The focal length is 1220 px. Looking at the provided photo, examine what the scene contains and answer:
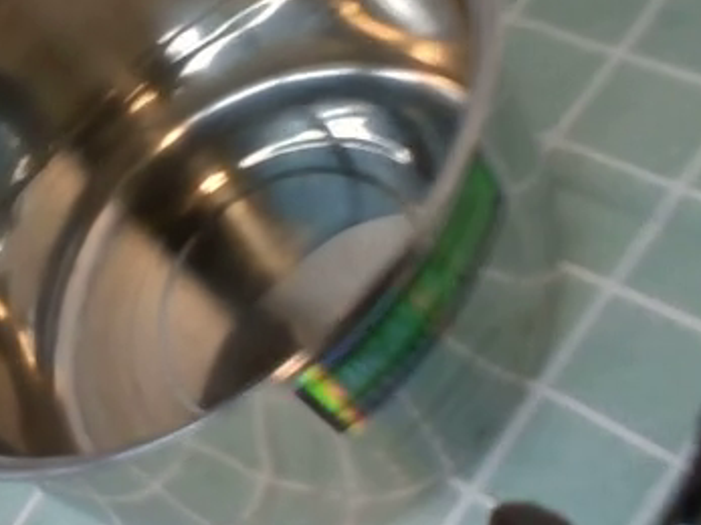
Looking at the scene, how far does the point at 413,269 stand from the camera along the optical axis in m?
0.30

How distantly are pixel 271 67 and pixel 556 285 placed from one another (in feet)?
0.47

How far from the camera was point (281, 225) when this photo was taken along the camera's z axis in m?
0.46

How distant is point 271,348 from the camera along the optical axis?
44.2 centimetres

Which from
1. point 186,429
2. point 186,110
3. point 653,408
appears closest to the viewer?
point 186,429

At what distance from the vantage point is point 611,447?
383 millimetres

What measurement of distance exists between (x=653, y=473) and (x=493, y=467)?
0.157 ft

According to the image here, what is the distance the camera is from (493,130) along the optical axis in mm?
317

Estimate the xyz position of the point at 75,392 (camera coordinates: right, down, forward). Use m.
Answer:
(-0.102, 0.049, 0.448)

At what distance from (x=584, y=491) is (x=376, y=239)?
0.12 meters

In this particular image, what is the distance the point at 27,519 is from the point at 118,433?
4.9cm

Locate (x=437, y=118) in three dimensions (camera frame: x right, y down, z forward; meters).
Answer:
(0.031, -0.052, 0.441)

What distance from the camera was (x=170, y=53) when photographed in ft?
1.55

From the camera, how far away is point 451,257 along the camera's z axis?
31.8cm

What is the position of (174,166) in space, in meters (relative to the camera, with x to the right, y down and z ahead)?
(-0.070, -0.038, 0.481)

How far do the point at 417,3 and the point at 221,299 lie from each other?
5.11 inches

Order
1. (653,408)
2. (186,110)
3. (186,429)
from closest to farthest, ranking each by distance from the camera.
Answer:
(186,429)
(653,408)
(186,110)

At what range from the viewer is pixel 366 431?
336mm

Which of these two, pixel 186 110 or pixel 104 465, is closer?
pixel 104 465

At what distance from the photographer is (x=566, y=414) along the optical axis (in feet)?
1.29

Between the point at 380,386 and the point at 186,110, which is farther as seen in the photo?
the point at 186,110

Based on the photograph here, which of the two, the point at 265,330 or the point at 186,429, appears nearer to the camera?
the point at 186,429

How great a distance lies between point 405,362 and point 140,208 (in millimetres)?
187
